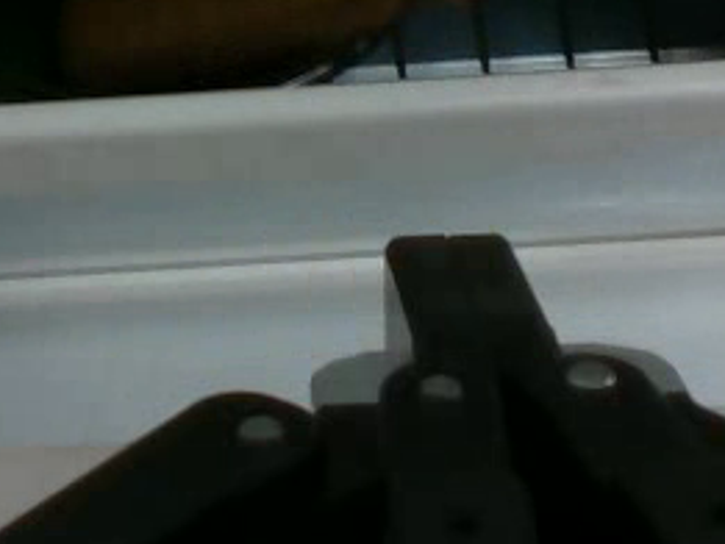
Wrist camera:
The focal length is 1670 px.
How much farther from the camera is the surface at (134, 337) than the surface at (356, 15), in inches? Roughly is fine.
4

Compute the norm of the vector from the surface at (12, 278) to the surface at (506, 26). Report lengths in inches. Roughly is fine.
7

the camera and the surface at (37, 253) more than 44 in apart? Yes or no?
no

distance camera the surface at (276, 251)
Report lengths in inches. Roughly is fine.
20

